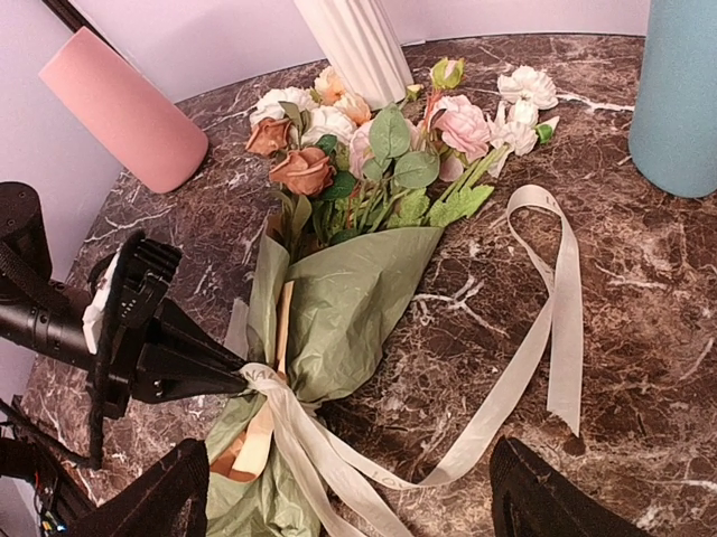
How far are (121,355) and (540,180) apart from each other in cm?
34.7

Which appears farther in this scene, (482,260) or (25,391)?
(25,391)

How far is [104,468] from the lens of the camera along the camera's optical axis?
35.5cm

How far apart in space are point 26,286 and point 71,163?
63.0 centimetres

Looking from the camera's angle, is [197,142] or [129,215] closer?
[197,142]

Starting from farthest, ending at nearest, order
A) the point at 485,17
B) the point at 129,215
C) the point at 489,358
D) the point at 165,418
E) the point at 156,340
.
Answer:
the point at 129,215 > the point at 485,17 > the point at 165,418 > the point at 489,358 > the point at 156,340

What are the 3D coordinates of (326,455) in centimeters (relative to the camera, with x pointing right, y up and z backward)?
(-1.5, -12.6, -23.8)

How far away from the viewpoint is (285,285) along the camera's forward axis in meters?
0.274

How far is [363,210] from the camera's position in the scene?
32.4 centimetres

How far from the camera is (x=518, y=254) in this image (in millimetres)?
281

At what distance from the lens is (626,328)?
220 millimetres

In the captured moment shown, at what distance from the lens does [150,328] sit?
0.752 feet

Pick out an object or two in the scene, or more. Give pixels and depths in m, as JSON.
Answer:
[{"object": "flowers", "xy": [337, 147], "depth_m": 0.345}]

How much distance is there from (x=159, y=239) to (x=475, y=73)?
0.468m

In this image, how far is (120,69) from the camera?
1.277ft

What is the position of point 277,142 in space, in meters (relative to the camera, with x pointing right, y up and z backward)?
(-0.068, 0.121, -0.349)

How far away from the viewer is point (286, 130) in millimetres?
353

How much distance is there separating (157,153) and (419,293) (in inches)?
16.04
